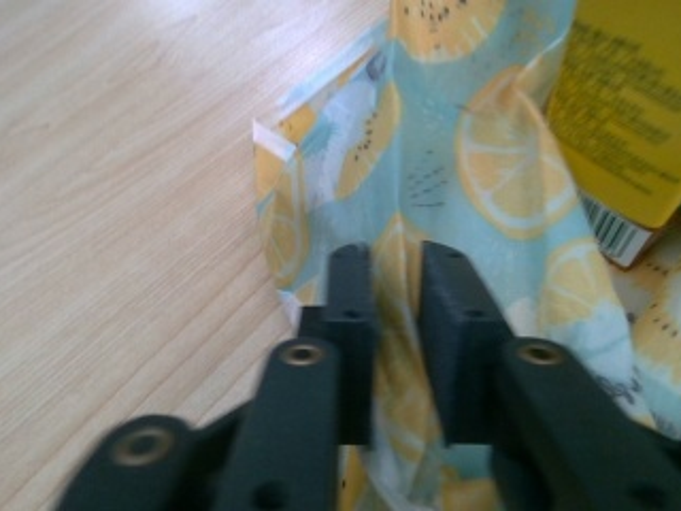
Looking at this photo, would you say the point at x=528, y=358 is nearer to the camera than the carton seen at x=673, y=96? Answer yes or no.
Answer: Yes.
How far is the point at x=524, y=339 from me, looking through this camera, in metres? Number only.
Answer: 0.073
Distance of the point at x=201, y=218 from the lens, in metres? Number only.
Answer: 0.190
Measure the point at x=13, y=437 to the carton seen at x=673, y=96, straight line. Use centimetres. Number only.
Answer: 21.5
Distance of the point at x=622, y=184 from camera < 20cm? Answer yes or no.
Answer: Yes.
